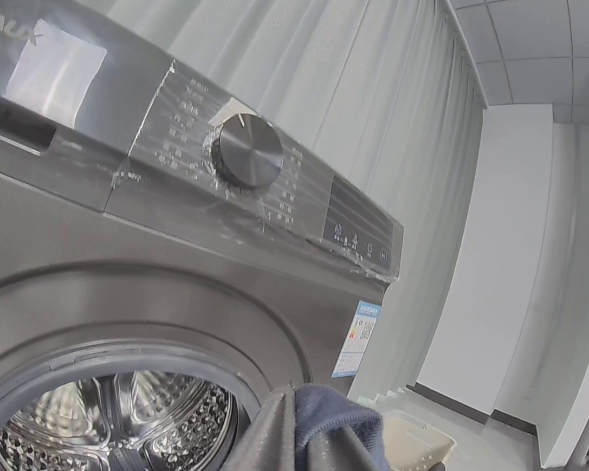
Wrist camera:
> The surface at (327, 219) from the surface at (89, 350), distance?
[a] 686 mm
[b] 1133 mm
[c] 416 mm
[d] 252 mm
d
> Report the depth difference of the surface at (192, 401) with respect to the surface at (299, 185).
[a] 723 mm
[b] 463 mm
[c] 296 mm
c
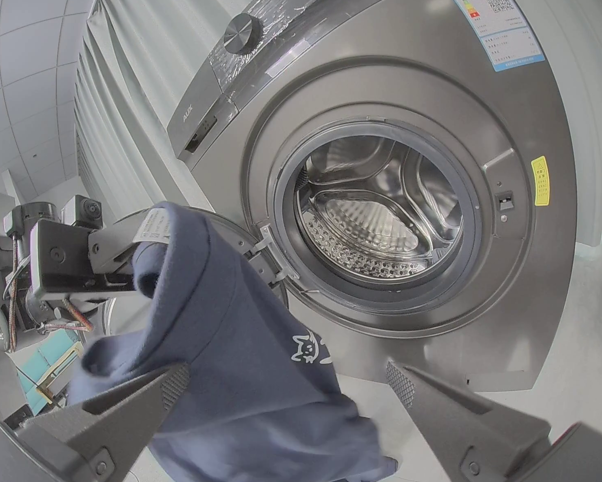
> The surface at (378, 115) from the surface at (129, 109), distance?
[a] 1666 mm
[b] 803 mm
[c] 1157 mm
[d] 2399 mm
a
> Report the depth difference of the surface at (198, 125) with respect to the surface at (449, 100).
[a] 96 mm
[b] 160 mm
b
